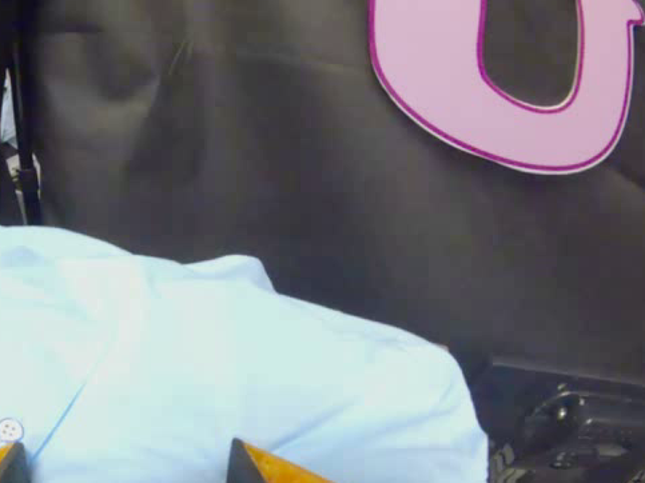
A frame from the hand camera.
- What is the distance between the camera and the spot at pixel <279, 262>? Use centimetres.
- Along the camera's viewing axis, the spot at pixel <279, 262> is 51.7 centimetres out.
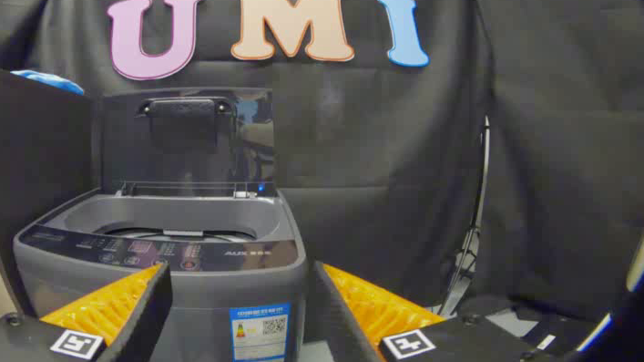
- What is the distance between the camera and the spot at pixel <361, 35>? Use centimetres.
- Along the camera's viewing axis, the spot at pixel <361, 35> is 74.3 centimetres out.
